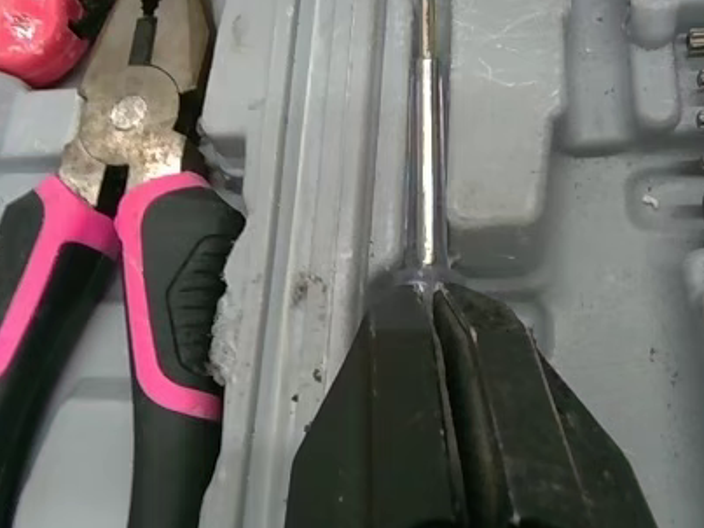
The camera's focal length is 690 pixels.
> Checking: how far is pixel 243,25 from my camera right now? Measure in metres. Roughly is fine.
0.13 metres.
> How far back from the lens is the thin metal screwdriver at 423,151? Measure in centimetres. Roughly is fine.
I'd say 11 centimetres.
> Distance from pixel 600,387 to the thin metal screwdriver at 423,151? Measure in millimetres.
~46 millimetres
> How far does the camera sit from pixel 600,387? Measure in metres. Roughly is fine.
I'd estimate 0.10 metres.
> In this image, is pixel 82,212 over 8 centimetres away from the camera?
yes
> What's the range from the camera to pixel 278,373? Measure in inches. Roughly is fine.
Looks like 4 inches.
